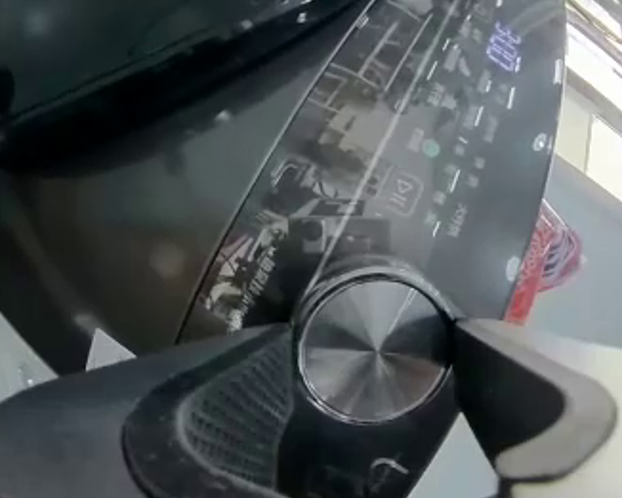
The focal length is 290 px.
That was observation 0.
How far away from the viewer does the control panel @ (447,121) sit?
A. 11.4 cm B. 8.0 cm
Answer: A.
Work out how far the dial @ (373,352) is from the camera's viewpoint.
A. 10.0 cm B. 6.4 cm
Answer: A.
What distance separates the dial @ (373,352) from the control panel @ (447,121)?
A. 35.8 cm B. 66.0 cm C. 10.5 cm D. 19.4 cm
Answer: C.
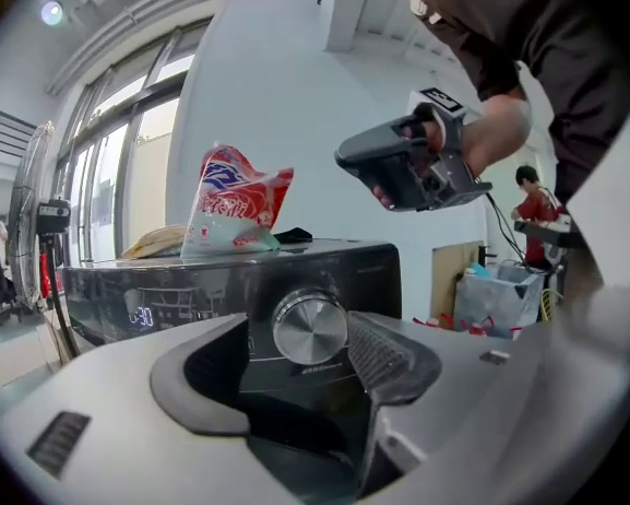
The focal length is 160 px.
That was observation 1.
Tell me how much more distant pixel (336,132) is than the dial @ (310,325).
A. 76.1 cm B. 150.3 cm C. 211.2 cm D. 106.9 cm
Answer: A.
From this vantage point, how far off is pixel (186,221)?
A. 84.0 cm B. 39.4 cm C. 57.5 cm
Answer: A.
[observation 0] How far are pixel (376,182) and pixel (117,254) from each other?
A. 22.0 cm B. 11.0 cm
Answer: B.
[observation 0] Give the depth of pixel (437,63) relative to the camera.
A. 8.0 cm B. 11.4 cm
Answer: B.
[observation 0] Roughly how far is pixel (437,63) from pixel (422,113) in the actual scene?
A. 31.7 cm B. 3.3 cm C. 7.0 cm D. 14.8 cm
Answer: B.
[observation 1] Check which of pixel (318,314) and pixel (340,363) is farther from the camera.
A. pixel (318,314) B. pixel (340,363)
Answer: B.
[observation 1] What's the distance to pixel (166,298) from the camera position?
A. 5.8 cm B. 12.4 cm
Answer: B.
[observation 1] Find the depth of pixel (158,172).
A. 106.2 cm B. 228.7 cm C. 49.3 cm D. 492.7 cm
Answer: A.
